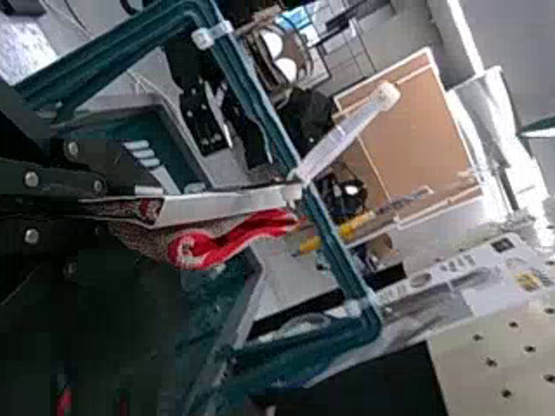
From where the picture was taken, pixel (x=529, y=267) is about 22.3 centimetres away.
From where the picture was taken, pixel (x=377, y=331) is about 20.1 centimetres away.
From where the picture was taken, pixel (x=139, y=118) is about 36.9 centimetres away.
